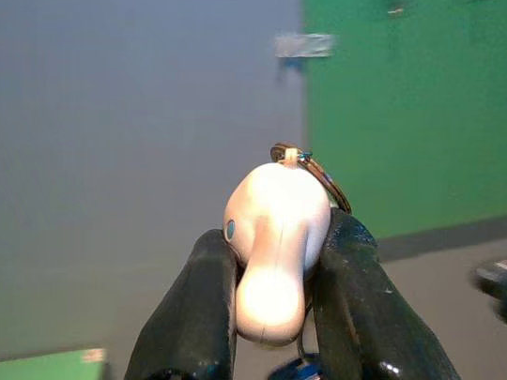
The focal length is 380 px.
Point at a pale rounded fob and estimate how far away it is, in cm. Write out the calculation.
Location: (278, 212)
Opposite edges: (225, 237), (315, 261)
Size in the image = √((315 − 225)² + (261 − 237)²) = 93 px
True size ≈ 2.0 cm
Depth = focal length × true size / size in the image = 380 × 2.0 / 93 = 8.2 cm
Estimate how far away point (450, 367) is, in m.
0.060
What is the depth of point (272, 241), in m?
0.077
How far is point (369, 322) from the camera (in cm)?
6.1
